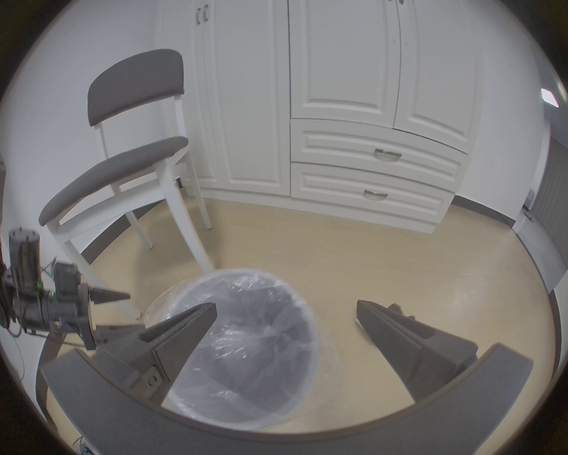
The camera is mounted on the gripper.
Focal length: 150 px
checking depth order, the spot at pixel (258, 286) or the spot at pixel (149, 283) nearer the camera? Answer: The spot at pixel (258, 286)
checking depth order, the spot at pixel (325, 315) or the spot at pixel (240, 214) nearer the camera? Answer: The spot at pixel (325, 315)
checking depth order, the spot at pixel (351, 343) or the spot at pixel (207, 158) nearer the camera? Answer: The spot at pixel (351, 343)
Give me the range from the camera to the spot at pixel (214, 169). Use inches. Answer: 31.4 inches
